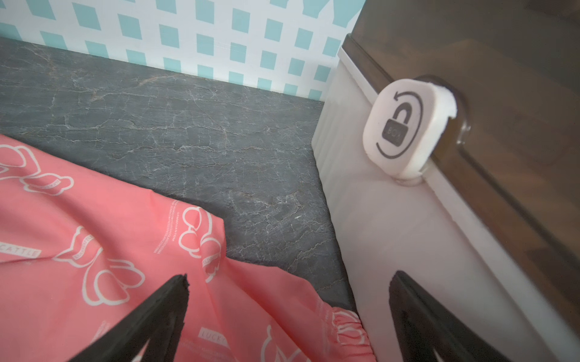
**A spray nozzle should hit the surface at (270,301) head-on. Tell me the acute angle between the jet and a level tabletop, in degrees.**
About 77 degrees.

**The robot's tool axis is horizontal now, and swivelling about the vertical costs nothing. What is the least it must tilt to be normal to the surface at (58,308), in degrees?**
About 82 degrees.

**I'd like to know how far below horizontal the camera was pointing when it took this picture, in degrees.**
About 43 degrees.

